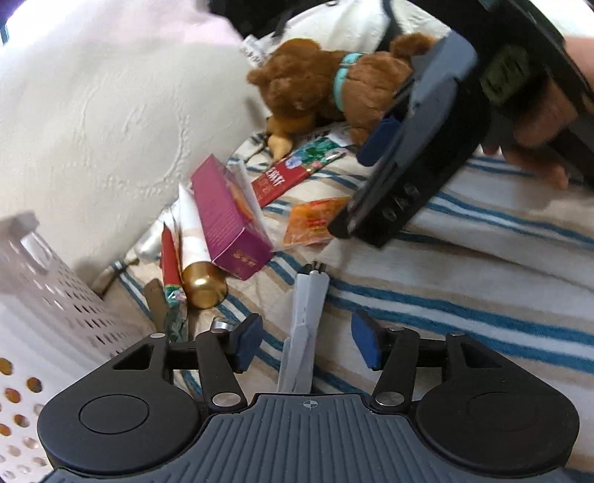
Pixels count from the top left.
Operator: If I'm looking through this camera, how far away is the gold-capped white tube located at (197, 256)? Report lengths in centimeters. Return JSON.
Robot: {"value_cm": 21.9}
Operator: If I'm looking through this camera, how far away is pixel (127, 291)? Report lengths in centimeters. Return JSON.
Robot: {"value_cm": 26.6}
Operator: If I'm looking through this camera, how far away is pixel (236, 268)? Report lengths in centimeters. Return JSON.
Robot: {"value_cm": 22.0}
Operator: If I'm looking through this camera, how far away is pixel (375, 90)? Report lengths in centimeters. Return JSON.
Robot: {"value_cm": 22.5}
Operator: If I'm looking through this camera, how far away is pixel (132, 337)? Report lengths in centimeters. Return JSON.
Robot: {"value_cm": 17.3}
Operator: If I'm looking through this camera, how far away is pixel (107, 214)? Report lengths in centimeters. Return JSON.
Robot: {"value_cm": 27.0}
